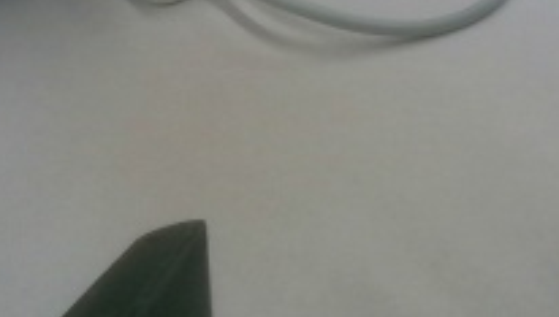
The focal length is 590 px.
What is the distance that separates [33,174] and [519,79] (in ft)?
0.675

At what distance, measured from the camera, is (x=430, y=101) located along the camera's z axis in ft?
0.803

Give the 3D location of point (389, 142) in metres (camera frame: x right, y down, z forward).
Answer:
(0.044, -0.006, 0.233)

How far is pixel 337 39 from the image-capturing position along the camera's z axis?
286 mm

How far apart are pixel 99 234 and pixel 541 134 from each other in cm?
17.2

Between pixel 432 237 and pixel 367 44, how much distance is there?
115 mm

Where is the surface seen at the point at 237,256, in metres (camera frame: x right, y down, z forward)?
(-0.014, 0.034, 0.206)

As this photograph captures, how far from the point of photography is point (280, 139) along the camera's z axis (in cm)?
24.4

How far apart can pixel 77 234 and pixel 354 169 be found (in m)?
0.106

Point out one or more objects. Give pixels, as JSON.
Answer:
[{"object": "cable", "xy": [405, 28]}]

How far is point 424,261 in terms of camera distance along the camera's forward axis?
19.1 cm

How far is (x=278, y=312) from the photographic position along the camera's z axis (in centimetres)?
18.7

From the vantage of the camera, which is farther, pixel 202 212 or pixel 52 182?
pixel 52 182

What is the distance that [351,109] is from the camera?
249 millimetres

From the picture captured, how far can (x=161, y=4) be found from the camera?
33.1 centimetres

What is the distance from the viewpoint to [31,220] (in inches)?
9.24

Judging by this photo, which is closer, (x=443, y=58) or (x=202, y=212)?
(x=202, y=212)

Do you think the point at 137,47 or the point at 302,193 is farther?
the point at 137,47
